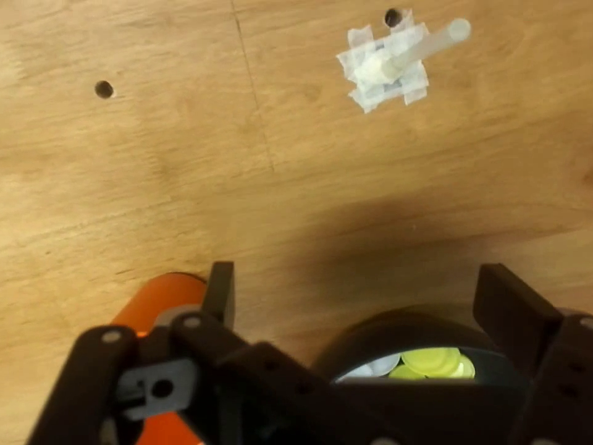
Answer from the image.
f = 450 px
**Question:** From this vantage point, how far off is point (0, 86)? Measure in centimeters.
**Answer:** Estimated at 24.1 cm.

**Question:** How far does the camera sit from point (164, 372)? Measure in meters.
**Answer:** The camera is 0.110 m from point (164, 372).

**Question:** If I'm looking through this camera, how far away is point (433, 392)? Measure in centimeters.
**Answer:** Depth: 9.5 cm.

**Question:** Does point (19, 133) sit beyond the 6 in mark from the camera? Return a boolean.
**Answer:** True

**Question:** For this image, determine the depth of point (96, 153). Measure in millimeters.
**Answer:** It's roughly 257 mm from the lens.

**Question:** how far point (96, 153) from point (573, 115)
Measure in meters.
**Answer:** It's about 0.272 m.

